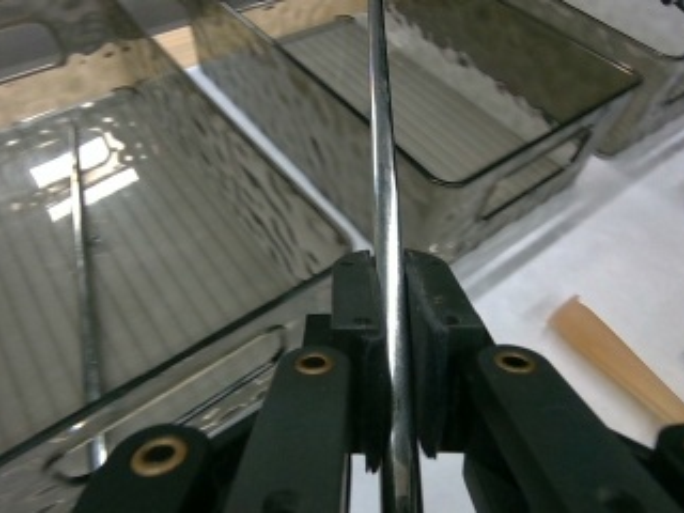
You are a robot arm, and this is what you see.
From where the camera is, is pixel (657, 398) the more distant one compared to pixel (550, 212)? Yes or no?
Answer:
no
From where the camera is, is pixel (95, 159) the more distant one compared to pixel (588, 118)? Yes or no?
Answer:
yes
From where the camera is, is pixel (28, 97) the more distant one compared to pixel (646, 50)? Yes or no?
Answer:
yes
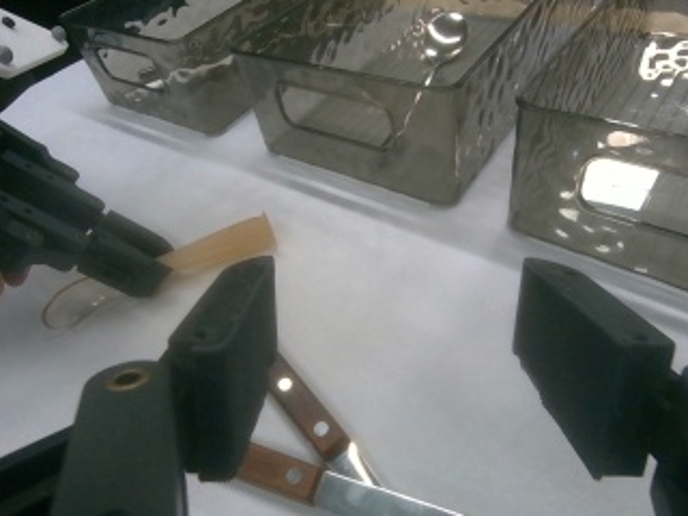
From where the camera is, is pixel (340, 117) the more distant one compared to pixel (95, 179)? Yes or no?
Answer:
no
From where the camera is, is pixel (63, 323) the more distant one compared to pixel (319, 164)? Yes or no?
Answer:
no
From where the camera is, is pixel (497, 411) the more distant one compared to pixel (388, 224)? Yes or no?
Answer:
no
